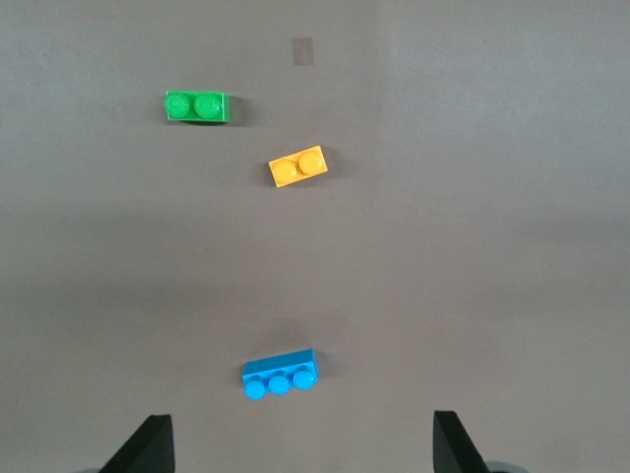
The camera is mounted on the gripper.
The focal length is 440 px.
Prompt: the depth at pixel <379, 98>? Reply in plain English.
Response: In camera coordinates, pixel <379, 98> has a depth of 53.0 centimetres.

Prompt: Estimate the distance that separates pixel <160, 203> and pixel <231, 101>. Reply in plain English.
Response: distance from pixel <160, 203> to pixel <231, 101> is roughly 15.3 centimetres

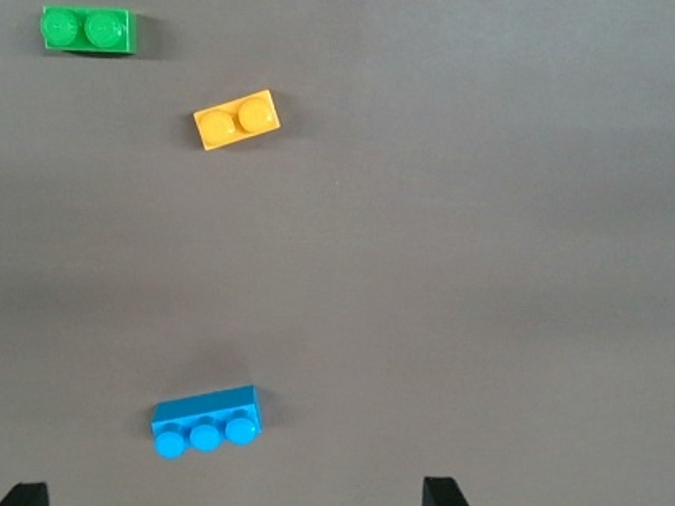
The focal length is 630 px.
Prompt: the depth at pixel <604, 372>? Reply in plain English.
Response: In camera coordinates, pixel <604, 372> has a depth of 64.2 centimetres.

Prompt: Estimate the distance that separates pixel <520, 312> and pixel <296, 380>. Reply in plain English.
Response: distance from pixel <520, 312> to pixel <296, 380> is roughly 22.1 centimetres

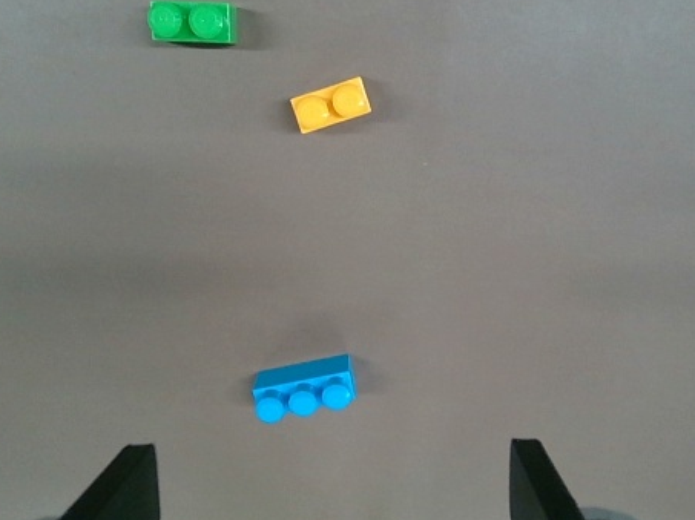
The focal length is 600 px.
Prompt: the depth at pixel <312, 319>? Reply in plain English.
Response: In camera coordinates, pixel <312, 319> has a depth of 59.6 centimetres.

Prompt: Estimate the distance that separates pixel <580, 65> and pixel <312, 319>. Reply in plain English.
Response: distance from pixel <580, 65> to pixel <312, 319> is roughly 34.9 centimetres

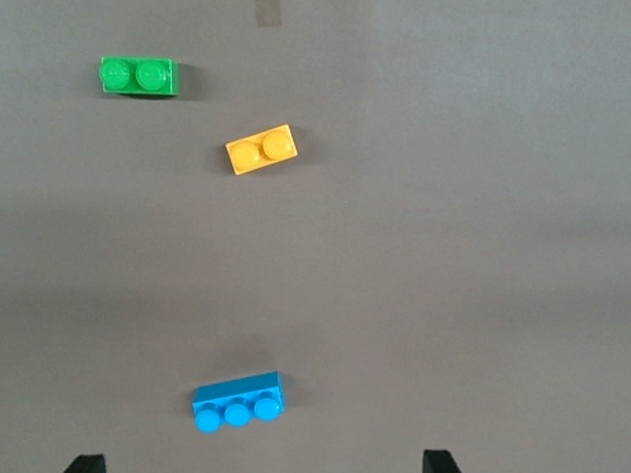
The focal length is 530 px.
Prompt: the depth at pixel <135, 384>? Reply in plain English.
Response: In camera coordinates, pixel <135, 384> has a depth of 58.8 centimetres.

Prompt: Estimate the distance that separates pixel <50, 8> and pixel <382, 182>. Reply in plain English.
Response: distance from pixel <50, 8> to pixel <382, 182> is roughly 36.0 centimetres

